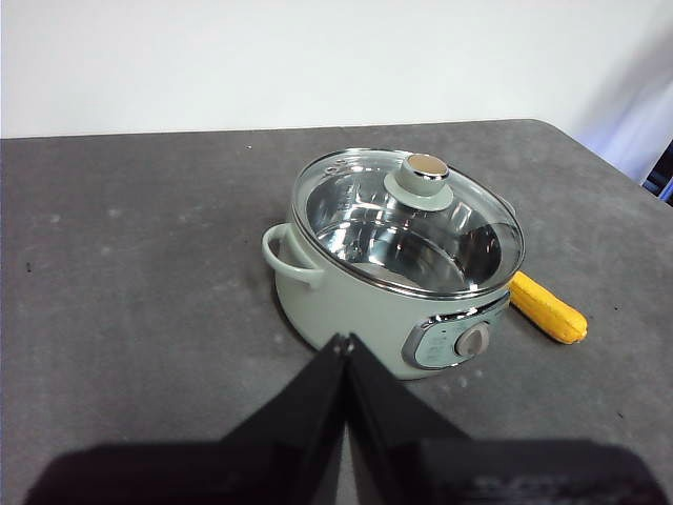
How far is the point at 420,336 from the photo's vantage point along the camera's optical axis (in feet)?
1.373

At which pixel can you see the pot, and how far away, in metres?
[394,264], 0.595 metres

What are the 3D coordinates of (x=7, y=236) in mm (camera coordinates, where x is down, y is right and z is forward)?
(-19, -376, 536)

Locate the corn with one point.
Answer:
(546,307)

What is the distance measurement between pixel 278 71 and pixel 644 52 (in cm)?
94.6

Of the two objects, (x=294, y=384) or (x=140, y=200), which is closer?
(x=294, y=384)

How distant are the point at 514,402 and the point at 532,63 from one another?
80.4 centimetres

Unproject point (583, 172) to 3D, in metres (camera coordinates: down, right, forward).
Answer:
(-0.165, 0.484, 0.974)

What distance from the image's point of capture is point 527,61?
3.351 ft

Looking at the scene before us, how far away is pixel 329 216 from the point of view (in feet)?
1.762

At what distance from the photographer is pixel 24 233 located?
1.789 feet

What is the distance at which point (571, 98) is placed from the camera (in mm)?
1175

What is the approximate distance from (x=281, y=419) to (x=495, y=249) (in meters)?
0.455

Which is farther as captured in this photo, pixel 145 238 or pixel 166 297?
pixel 145 238

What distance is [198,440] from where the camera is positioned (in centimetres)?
40.7

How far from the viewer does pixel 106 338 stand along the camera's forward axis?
0.463m

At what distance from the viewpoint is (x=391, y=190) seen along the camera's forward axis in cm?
45.3

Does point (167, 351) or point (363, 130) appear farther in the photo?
point (363, 130)

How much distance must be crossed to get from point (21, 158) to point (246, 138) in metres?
0.321
